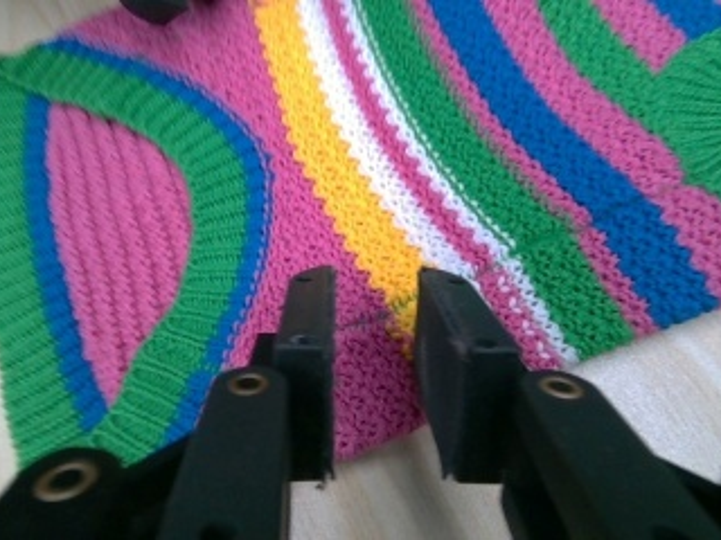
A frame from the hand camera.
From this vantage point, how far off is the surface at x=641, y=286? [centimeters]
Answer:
12cm.
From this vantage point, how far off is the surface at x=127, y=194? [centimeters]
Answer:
13cm.
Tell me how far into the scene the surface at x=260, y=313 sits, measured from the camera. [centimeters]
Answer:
10cm.
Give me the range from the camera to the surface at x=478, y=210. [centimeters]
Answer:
13cm.
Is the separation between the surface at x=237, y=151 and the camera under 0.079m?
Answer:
No.
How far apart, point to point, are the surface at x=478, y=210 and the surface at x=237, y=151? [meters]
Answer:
0.06m.
